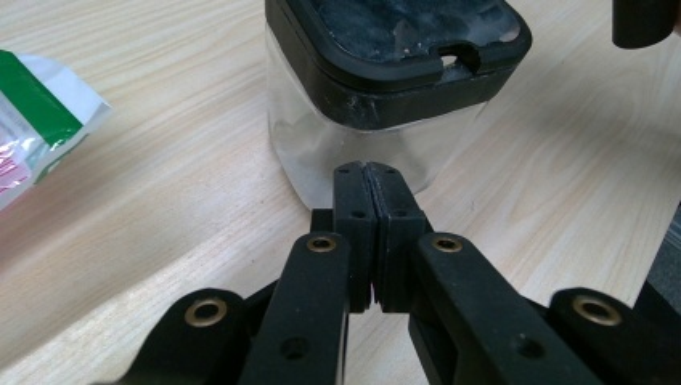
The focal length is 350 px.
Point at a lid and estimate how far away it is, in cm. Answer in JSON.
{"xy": [399, 60], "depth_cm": 9.9}
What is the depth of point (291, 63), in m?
0.12
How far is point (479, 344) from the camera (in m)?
0.05
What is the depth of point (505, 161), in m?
0.20
